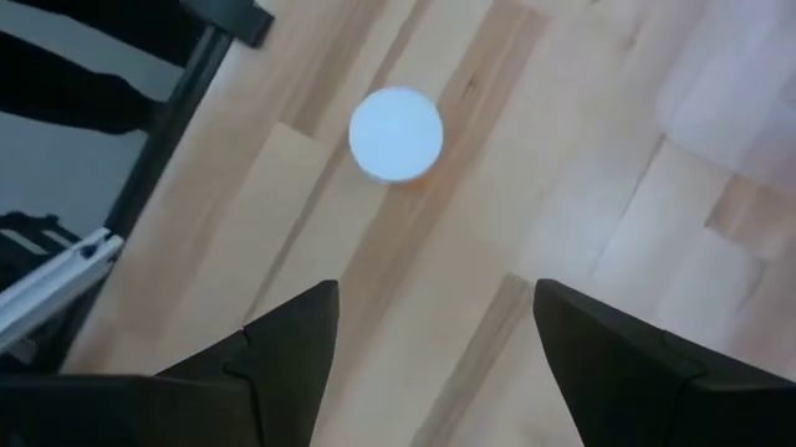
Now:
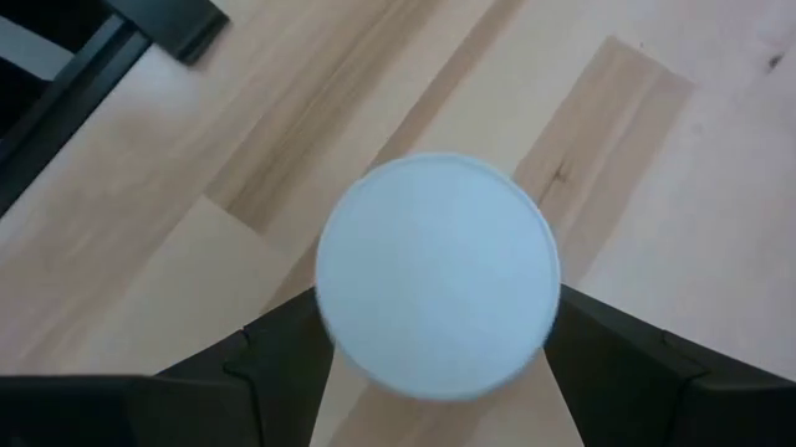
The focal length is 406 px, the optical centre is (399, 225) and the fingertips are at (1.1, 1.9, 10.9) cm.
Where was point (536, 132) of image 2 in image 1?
[457, 59]
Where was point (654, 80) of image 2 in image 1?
[524, 18]
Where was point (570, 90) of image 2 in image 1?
[475, 31]
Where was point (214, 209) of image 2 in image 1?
[285, 128]
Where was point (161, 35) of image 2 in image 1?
[238, 31]
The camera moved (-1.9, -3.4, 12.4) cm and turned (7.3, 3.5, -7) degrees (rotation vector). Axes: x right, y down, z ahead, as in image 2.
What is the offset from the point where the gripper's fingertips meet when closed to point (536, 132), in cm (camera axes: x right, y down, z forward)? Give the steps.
In image 1: (457, 59)
Lens distortion: small
With the camera's turn undone = (457, 59) rotated by (-7.3, -3.5, 7) degrees = (446, 124)
Disparity in x = 446 - 536 = -90 px
Pixels from centre = 446 - 399 = 47 px
Depth = (focal length · move right - pixels from centre · move ahead) / disparity = (406 · (-1.9) - 47 · 12.4) / (-90) = (-771.4 - 582.8) / (-90) = -1354.2 / (-90) = 15.0 cm
Right of the camera = (x - centre x) · depth / focal length = (536 - 399) · 15.0 / 406 = 5.1 cm
Down from the camera = (y - centre y) · depth / focal length = (132 - 225) · 15.0 / 406 = -3.4 cm
Offset = (right, down, depth) - fingertips = (5.1, -3.4, 15.0) - (1.1, 1.9, 10.9) = (4.0, -5.3, 4.1) cm
If I closed now, would that point be between the fingertips? no
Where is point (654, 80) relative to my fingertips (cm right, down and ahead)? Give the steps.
In image 1: (524, 18)
Lens distortion: small
With the camera's turn undone = (524, 18) rotated by (-7.3, -3.5, 7) degrees = (511, 96)
Disparity in x = 511 - 654 = -143 px
Pixels from centre = 511 - 399 = 112 px
Depth = (focal length · move right - pixels from centre · move ahead) / disparity = (406 · (-1.9) - 112 · 12.4) / (-143) = (-771.4 - 1388.8) / (-143) = -2160.2 / (-143) = 15.1 cm
Right of the camera ≈ 9.6 cm
Down from the camera ≈ -5.5 cm
Offset = (right, down, depth) - fingertips = (9.6, -5.5, 15.1) - (1.1, 1.9, 10.9) = (8.5, -7.4, 4.2) cm
If I closed now, would that point be between the fingertips? no
